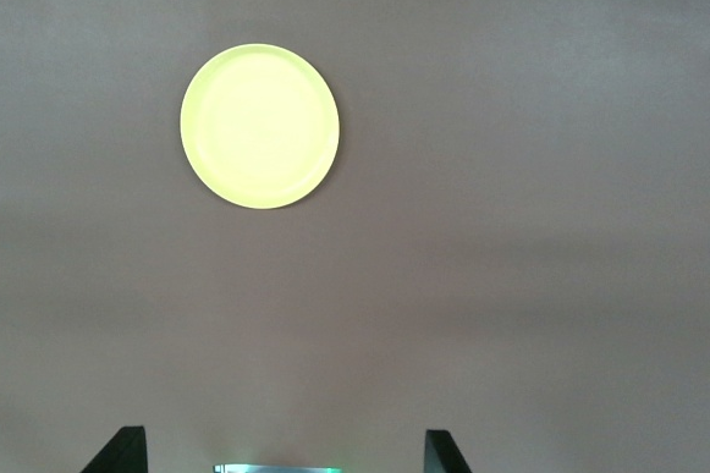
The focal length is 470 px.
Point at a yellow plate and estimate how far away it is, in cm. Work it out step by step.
Location: (260, 127)
Edge pixels: (260, 44), (260, 208)
Span in pixels = 208 - 44 = 164 px
Physical span ≈ 18.6 cm
Depth = focal length × physical span / span in pixels = 470 × 18.6 / 164 = 53.3 cm
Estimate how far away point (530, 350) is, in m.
0.65
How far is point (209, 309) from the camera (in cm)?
64.1
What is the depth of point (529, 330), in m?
0.64
